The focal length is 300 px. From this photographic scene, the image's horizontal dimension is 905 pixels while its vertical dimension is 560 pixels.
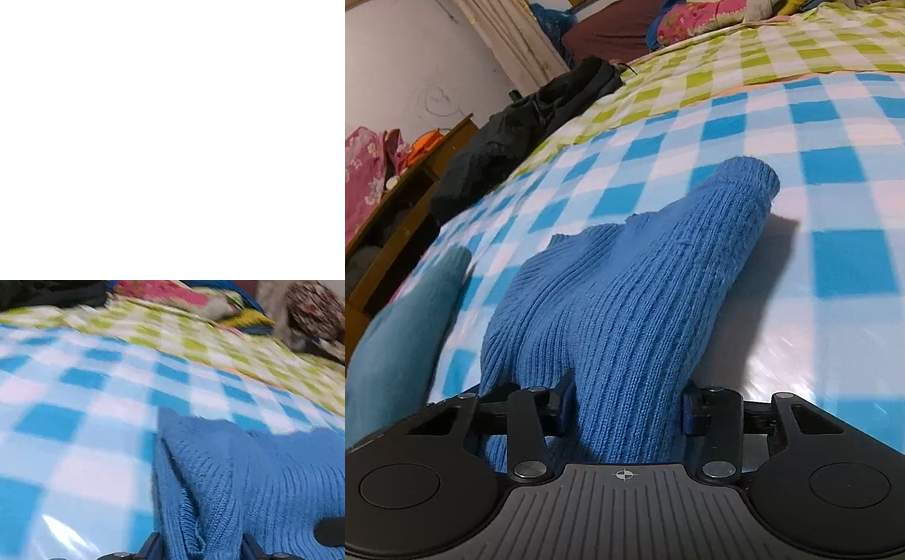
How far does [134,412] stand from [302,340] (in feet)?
6.43

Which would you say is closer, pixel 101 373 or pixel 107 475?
pixel 107 475

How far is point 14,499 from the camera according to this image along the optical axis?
0.16 meters

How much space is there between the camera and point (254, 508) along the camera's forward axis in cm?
16.9

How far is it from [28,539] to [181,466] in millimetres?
106

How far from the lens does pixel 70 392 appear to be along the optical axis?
12.28 inches

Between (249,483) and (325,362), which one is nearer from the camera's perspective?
(249,483)

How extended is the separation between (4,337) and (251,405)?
0.43 m

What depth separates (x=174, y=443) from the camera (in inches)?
8.48

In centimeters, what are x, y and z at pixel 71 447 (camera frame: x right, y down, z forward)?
(-7.9, 2.0, 22.7)

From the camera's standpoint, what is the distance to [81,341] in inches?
19.21

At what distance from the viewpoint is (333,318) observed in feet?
5.70

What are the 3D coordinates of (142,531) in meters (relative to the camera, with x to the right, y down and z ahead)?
(-0.019, 0.066, 0.171)

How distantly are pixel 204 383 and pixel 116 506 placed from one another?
320mm

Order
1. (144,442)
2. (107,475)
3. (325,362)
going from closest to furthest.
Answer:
(107,475), (144,442), (325,362)

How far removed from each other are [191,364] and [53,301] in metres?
0.47

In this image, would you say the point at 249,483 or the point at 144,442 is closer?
the point at 249,483

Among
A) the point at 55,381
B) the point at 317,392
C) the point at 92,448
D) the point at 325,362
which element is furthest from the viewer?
the point at 325,362

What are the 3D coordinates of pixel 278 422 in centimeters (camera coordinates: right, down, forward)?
(15.9, 0.0, 43.5)

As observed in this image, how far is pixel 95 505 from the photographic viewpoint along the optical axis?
0.592 feet

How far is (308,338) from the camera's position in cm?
185.9

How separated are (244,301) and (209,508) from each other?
6.370 ft

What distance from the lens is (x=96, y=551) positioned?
15.0cm
